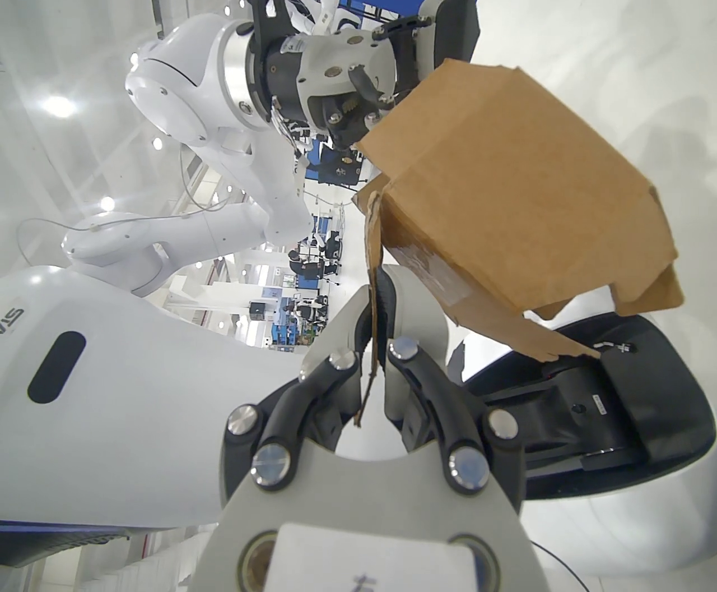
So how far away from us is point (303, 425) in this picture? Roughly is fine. Approximately 7 cm.
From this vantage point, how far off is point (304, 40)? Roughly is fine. Approximately 17 cm.
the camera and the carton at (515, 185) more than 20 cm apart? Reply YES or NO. NO.
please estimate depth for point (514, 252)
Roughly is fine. Approximately 10 cm.
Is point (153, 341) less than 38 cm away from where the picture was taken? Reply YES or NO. YES.
